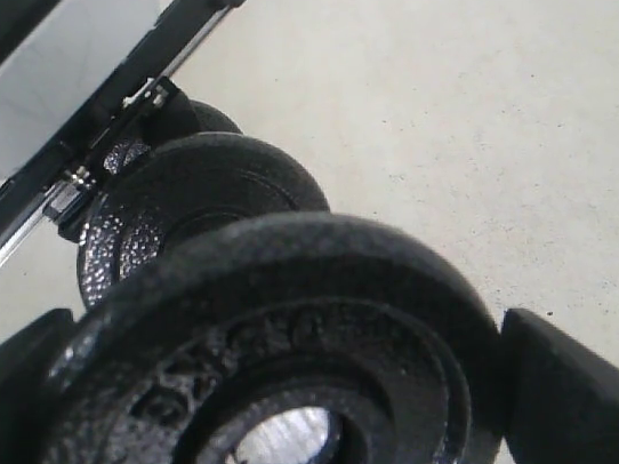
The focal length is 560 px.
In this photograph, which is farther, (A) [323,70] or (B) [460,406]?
(A) [323,70]

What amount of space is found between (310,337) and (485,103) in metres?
0.31

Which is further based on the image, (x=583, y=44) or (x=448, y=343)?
(x=583, y=44)

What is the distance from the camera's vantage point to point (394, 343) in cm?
9.5

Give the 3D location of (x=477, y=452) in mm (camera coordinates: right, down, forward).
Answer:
(31, 41, 109)

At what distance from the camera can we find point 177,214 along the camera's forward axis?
16.6cm

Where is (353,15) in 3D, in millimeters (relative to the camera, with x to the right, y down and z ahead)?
(37, -184, 471)

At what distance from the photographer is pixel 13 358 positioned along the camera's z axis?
84mm

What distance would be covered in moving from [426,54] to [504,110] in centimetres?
8.6

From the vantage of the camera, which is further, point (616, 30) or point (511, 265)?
point (616, 30)

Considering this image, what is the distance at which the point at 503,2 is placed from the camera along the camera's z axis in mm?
418

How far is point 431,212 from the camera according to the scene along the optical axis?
1.067 feet

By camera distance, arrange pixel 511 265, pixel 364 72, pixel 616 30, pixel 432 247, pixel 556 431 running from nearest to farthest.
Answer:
1. pixel 556 431
2. pixel 511 265
3. pixel 432 247
4. pixel 616 30
5. pixel 364 72

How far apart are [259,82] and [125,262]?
32.0 centimetres

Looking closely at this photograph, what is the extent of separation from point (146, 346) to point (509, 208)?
0.875 ft

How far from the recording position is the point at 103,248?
0.535ft

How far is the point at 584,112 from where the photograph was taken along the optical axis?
1.092ft

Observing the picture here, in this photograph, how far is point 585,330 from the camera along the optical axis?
0.26 meters

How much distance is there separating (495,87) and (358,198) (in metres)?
0.12

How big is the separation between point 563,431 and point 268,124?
1.162ft

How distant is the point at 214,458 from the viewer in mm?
67

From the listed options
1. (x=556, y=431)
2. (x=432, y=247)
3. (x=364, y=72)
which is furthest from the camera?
(x=364, y=72)

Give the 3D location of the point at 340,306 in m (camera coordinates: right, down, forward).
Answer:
(0.005, 0.012, 0.089)
